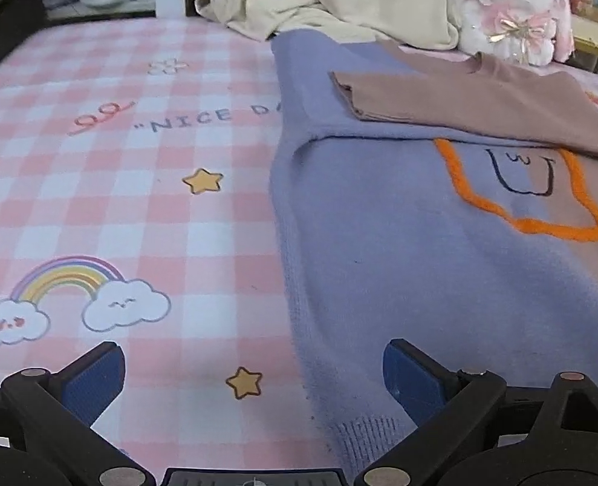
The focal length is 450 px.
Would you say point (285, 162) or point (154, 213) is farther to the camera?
point (285, 162)

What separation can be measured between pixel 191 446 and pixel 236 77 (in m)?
0.328

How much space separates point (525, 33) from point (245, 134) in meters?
0.419

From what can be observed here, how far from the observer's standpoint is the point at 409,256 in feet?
0.813

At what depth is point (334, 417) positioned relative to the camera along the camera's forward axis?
17.1 centimetres

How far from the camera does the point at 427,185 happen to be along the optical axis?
29.5 cm

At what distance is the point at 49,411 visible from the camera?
0.238ft

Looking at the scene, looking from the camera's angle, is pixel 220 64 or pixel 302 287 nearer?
pixel 302 287

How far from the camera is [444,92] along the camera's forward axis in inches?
15.01

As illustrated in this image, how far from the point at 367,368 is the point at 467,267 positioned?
0.093m

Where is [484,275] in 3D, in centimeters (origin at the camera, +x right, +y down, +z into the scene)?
(10.7, 1.8, 24.4)

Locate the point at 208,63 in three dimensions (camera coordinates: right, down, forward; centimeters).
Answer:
(-8.6, -17.7, 41.5)

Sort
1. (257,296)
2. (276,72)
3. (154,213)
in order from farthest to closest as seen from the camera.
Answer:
(276,72)
(154,213)
(257,296)

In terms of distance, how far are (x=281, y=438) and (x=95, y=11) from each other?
2.015ft

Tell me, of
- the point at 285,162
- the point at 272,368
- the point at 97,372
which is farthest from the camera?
the point at 285,162

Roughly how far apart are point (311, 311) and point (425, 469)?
0.490 feet

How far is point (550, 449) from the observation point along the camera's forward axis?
63mm

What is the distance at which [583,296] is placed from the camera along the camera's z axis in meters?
0.239

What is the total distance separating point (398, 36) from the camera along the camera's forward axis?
49.1cm

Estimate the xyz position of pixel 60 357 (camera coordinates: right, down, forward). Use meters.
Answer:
(-0.111, 0.055, 0.188)

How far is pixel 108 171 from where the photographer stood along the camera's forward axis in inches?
11.21

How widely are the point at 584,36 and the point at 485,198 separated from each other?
54.2 cm

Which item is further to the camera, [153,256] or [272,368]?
[153,256]
